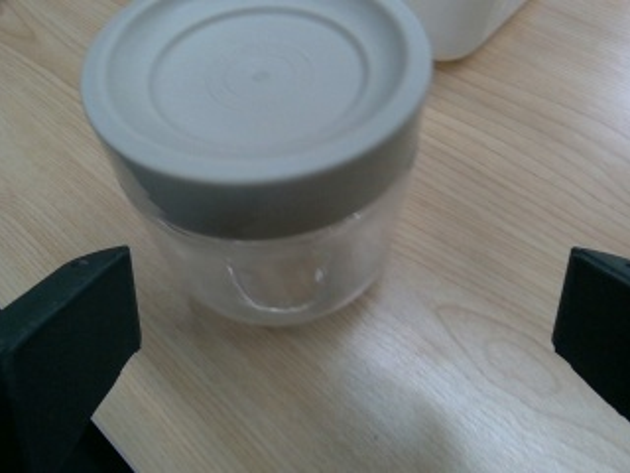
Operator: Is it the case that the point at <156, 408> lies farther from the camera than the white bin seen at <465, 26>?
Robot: No.
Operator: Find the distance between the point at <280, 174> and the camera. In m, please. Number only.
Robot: 0.077
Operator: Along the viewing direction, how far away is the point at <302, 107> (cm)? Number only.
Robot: 9.5
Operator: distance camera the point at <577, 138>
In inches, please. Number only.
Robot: 7.9
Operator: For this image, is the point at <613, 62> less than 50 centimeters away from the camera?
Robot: Yes.
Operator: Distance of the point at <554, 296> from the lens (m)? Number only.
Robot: 0.157
